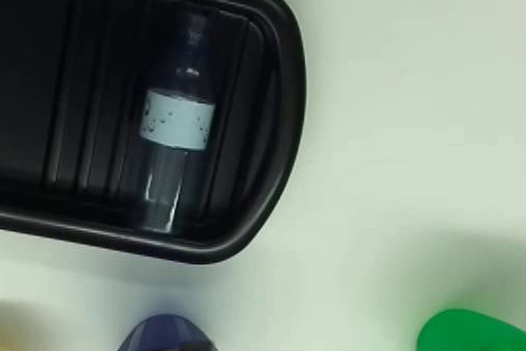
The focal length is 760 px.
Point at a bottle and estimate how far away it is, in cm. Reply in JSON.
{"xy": [181, 95], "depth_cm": 38.8}
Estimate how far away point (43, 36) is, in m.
0.402
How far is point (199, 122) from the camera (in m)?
0.394
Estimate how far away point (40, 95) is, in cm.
41.2
